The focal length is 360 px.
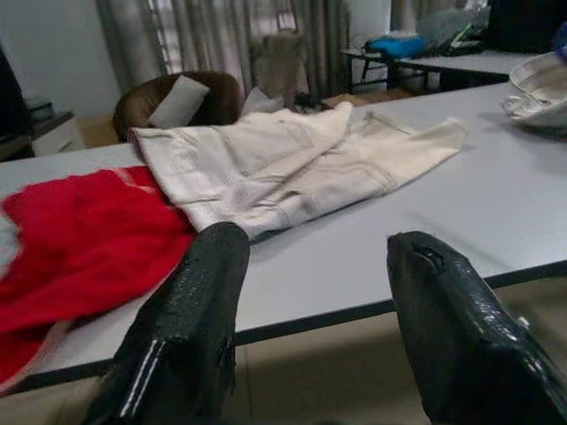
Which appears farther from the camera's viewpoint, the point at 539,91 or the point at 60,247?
the point at 539,91

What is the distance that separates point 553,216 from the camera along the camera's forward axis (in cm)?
39.3

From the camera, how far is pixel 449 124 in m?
0.602

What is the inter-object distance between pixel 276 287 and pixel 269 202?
0.139 meters

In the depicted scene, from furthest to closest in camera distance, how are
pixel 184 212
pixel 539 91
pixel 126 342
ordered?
pixel 539 91
pixel 184 212
pixel 126 342

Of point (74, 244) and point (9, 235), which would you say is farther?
point (9, 235)

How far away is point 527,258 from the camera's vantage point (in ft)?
1.099

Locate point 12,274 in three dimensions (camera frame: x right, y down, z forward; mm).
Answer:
(-257, 57, 336)

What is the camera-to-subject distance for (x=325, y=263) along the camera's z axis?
365 millimetres

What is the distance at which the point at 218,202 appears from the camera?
44.3cm

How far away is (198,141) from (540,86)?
24.89 inches

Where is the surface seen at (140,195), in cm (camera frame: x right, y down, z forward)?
(-18.1, -2.3, 44.5)

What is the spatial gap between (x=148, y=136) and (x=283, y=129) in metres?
0.218

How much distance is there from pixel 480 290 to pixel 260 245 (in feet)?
1.137

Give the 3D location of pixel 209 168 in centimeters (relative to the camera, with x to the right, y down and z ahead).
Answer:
(-11.3, -6.6, 53.0)

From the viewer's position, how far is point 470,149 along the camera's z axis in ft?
1.963

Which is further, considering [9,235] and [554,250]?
[9,235]

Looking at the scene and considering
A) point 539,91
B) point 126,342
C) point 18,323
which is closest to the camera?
point 126,342

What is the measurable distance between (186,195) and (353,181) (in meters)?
0.218

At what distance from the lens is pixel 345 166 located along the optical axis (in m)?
0.549

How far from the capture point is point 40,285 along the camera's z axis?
0.326m

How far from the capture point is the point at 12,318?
0.944ft

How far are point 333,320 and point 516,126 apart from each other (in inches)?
23.54
